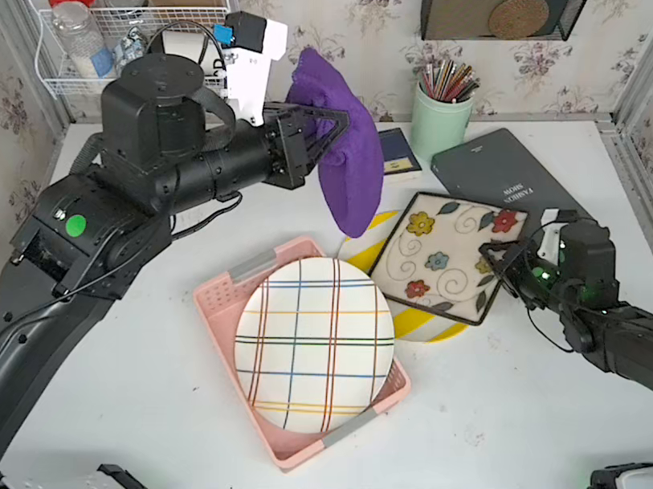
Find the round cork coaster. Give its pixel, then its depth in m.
(515, 17), 0.996 m
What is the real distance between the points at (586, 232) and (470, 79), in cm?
43.4
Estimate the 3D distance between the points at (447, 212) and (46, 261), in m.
0.705
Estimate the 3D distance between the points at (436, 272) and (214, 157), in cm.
54.9
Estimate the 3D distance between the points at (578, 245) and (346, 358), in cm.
35.6
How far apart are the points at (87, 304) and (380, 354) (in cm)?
52.2
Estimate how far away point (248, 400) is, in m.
0.858
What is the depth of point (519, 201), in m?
1.051
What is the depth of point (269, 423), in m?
0.832
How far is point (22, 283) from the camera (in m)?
0.393
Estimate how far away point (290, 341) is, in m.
0.886
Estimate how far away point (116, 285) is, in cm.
41.3
